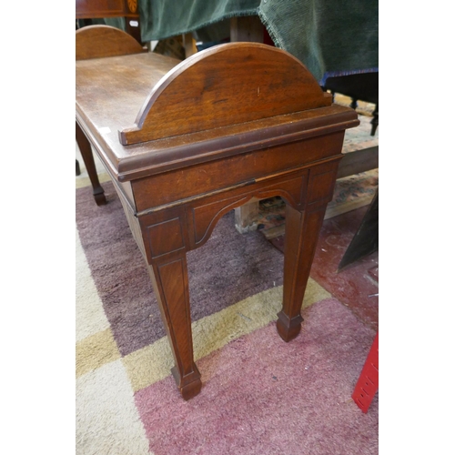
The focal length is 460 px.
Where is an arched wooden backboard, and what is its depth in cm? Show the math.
Location: (225, 92)
Edge pixels: (119, 132), (308, 72)
Span in the image = √((308 - 119)² + (132 - 72)²) = 198 px
Real span ≈ 30.4 cm
Depth = focal length · real span / span in the image = 460 · 30.4 / 198 = 70.6 cm
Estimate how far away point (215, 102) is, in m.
0.70
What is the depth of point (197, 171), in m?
0.71
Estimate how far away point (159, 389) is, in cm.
100.6
